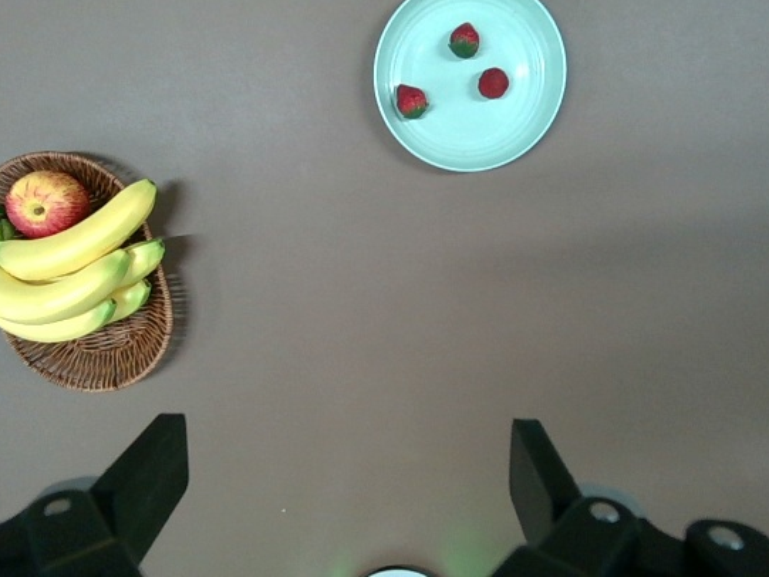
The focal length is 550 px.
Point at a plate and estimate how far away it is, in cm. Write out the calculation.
Position in the image: (466, 132)
Endpoints: (374, 72), (566, 72)
Apparent size = 566 − 374 = 192 px
Real size ≈ 19.9 cm
Distance from the camera = focal length × real size ÷ apparent size = 550 × 19.9 ÷ 192 = 57.0 cm
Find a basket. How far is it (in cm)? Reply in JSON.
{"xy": [113, 357], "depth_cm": 65.3}
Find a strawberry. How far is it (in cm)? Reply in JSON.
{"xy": [462, 40], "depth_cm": 55.4}
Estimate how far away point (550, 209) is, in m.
0.618
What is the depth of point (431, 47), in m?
0.582
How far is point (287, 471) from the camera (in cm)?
69.1
